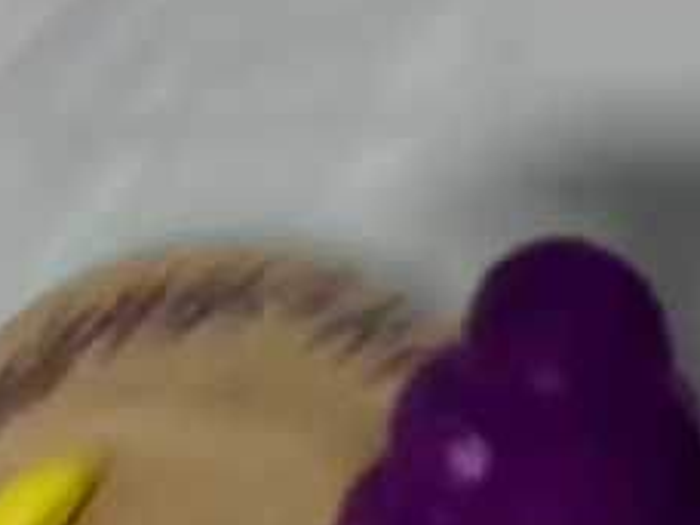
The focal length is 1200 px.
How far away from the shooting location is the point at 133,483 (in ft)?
1.339

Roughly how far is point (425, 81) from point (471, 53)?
1.8 cm

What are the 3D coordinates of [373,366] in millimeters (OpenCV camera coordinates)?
(7, 33, 374)

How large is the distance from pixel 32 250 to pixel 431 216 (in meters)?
0.156

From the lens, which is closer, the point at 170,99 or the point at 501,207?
the point at 501,207

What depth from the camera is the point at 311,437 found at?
38.3 centimetres

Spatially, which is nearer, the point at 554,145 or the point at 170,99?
the point at 554,145

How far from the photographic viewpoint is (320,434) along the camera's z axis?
382 millimetres

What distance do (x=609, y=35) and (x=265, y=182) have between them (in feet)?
0.409

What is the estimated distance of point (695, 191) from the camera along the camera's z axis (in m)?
0.353

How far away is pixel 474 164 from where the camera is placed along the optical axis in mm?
380

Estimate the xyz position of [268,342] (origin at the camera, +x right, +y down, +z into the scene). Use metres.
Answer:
(-0.027, 0.026, 0.390)

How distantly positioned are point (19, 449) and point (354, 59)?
18.5 centimetres

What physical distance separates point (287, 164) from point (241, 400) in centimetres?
8.1

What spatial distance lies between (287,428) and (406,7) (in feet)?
0.476

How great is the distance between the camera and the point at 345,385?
378 millimetres

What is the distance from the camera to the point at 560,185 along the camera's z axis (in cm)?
36.9

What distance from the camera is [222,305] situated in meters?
0.397

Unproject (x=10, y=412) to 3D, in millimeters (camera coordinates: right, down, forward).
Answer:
(-127, 54, 429)

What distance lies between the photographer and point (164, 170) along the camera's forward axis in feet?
1.385

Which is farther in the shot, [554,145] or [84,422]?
[84,422]
